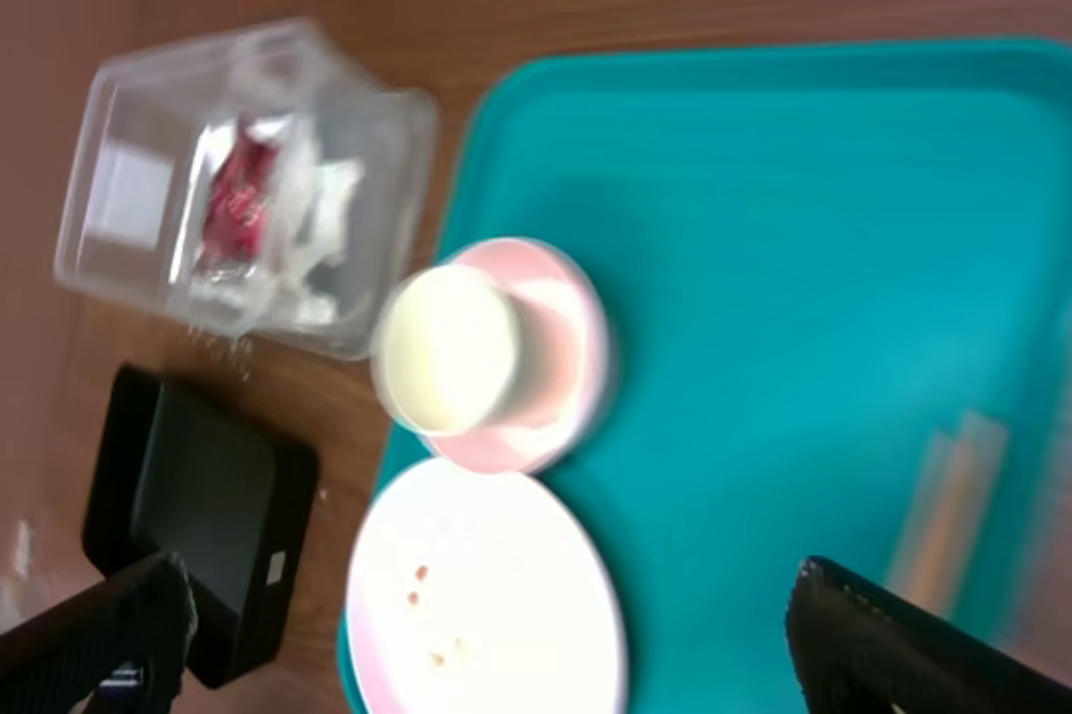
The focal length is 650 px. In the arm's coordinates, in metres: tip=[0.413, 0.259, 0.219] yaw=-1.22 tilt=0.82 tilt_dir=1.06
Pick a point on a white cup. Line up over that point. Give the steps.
White cup: at (459, 346)
Spot straight below the gripper: (788, 506)
Gap right in the image ≈ -0.116 m
Gap up in the image ≈ 0.069 m
Image right, in the arm's axes = (cos(yaw), sin(yaw)) = (cos(-1.22), sin(-1.22)) = (0.344, -0.939)
Image up, in the arm's axes = (-sin(yaw), cos(yaw)) = (0.939, 0.344)
Move = gap right * image right + gap up * image up = -0.116 * (0.344, -0.939) + 0.069 * (0.939, 0.344) = (0.025, 0.133) m
New position = tip + move = (0.413, 0.259) + (0.025, 0.133) = (0.438, 0.392) m
Length of the move = sqrt(0.025^2 + 0.133^2) = 0.135 m
Lined up already (within 0.02 m)? 0.135 >= 0.02, so no
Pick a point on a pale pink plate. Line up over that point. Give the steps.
Pale pink plate: at (525, 266)
Spot straight below the gripper: (788, 506)
Gap right in the image ≈ -0.105 m
Gap up in the image ≈ 0.113 m
Image right, in the arm's axes = (cos(yaw), sin(yaw)) = (cos(-1.22), sin(-1.22)) = (0.344, -0.939)
Image up, in the arm's axes = (-sin(yaw), cos(yaw)) = (0.939, 0.344)
Move = gap right * image right + gap up * image up = -0.105 * (0.344, -0.939) + 0.113 * (0.939, 0.344) = (0.070, 0.137) m
New position = tip + move = (0.413, 0.259) + (0.070, 0.137) = (0.483, 0.396) m
Length of the move = sqrt(0.070^2 + 0.137^2) = 0.154 m
Lined up already (within 0.02 m)? 0.154 >= 0.02, so no
